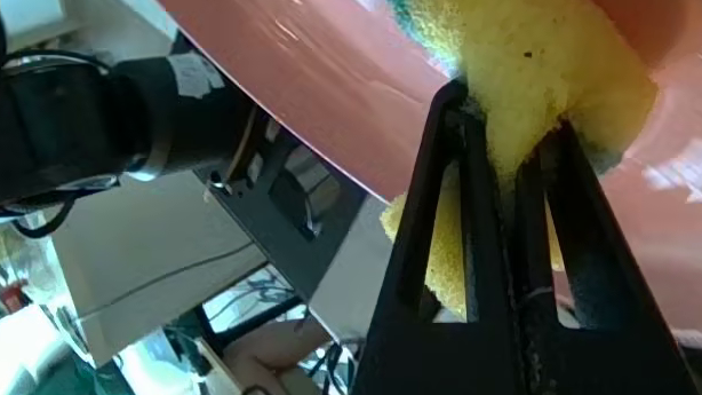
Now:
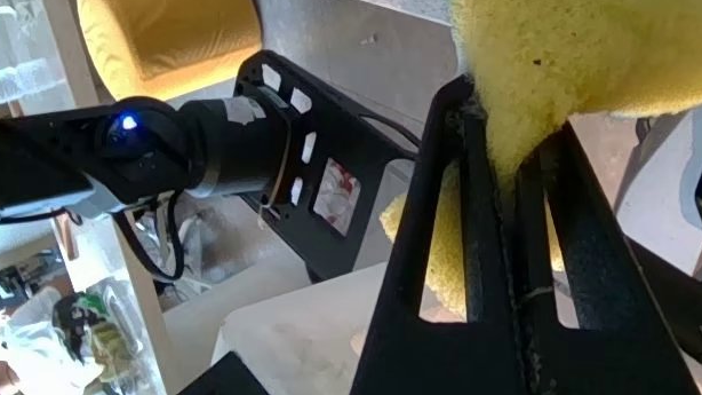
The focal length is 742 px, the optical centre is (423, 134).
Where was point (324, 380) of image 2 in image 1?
out of view
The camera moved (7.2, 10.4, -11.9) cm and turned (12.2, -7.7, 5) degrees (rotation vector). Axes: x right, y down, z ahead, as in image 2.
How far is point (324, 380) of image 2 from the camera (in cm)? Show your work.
Match in image 1: out of view, so can't triangulate
Depth by eye: about 33.3 cm
